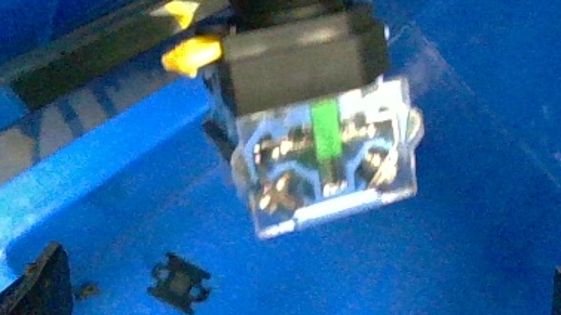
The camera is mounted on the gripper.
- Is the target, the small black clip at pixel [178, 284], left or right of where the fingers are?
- Relative to the end effector, the small black clip at pixel [178, 284] falls on the left.
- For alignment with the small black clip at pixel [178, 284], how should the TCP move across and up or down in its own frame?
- The in-plane displacement from the gripper axis to the small black clip at pixel [178, 284] amounts to 5.8 centimetres left and 18.2 centimetres down.
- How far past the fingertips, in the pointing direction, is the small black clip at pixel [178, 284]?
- The forward offset of the small black clip at pixel [178, 284] from the gripper's fingertips along the tool axis is 19.0 centimetres.
